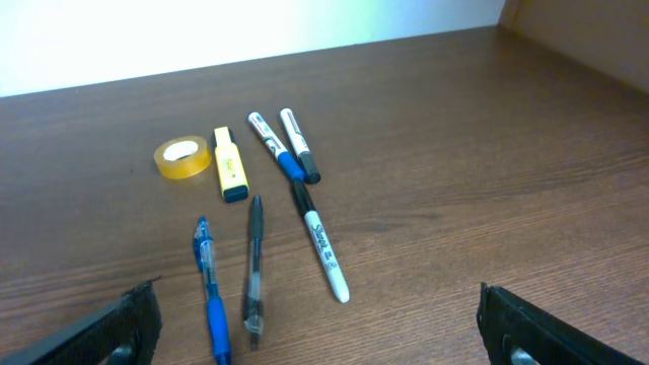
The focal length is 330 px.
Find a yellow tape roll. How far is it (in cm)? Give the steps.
Pixel: (184, 157)
Endpoints: (157, 166), (207, 149)
Apparent span = √((207 - 157)² + (166 - 149)²) = 53 px
Actual span ≈ 5.4 cm
Distance from the camera = focal length × actual span / apparent span = 330 × 5.4 / 53 = 33.6 cm
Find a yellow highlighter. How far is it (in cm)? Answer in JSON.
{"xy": [226, 151], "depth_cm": 35.9}
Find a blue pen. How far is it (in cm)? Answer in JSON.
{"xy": [204, 242], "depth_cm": 27.7}
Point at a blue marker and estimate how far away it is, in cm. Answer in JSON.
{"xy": [294, 171], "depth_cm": 33.3}
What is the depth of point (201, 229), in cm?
28.9
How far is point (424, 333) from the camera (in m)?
0.224
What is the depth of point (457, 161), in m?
0.355
